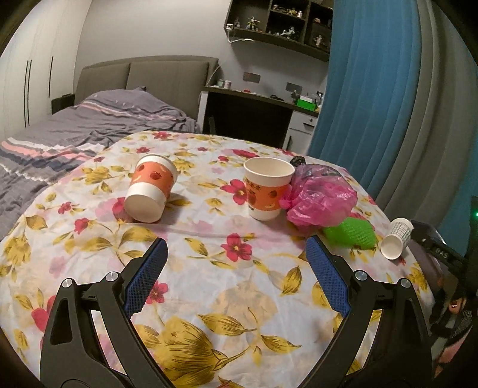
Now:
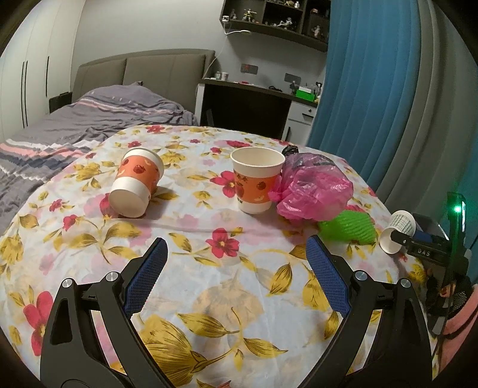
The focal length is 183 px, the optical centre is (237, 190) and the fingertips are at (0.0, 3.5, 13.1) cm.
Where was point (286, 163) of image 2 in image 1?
[295, 173]
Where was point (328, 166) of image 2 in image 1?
[335, 177]
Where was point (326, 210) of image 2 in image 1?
[333, 217]
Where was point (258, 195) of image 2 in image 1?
[270, 202]
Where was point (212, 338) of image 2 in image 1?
[231, 337]
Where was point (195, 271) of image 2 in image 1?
[212, 273]
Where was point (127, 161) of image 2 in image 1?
[142, 167]
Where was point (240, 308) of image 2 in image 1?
[256, 307]
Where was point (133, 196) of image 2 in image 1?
[150, 201]
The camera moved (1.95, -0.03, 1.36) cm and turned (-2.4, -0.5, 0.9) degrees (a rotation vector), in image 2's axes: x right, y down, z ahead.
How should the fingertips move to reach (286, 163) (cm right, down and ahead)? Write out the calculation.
In image 1: (295, 173)
Lens distortion: too large to triangulate
Estimated depth ~ 22.6 cm
Right of the camera ~ 6.3 cm
Down from the camera ~ -3.5 cm
Offset = (right, down, depth) - fingertips = (6.3, -3.5, 22.6) - (0.0, 3.5, 13.1) = (6.3, -7.0, 9.5) cm
Between the fingers? no
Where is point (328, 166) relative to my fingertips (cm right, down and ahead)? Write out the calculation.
In image 1: (335, 177)
Lens distortion: too large to triangulate
Estimated depth ~ 18.6 cm
Right of the camera ~ 10.3 cm
Down from the camera ~ -2.7 cm
Offset = (right, down, depth) - fingertips = (10.3, -2.7, 18.6) - (0.0, 3.5, 13.1) = (10.3, -6.2, 5.5) cm
Between the fingers? no
